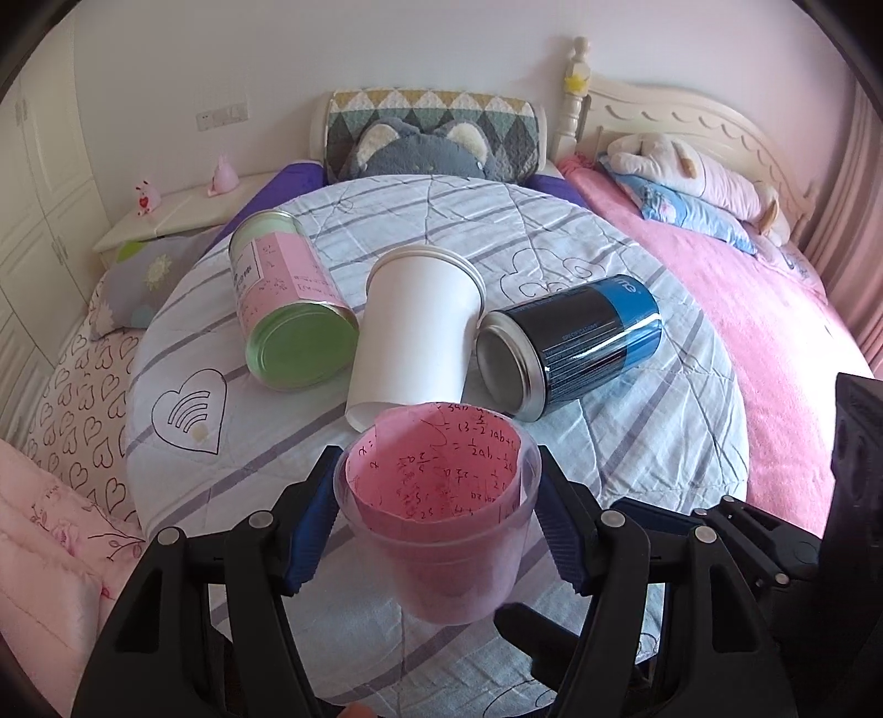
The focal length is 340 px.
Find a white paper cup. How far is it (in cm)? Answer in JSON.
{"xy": [414, 336], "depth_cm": 15.8}
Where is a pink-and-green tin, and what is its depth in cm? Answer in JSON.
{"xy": [286, 308], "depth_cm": 15.5}
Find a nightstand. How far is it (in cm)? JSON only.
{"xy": [182, 216], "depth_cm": 90.5}
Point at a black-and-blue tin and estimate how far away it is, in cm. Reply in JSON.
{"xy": [574, 342], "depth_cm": 16.2}
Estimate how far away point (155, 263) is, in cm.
75.6
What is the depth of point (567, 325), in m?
0.165
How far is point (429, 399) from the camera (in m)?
0.148
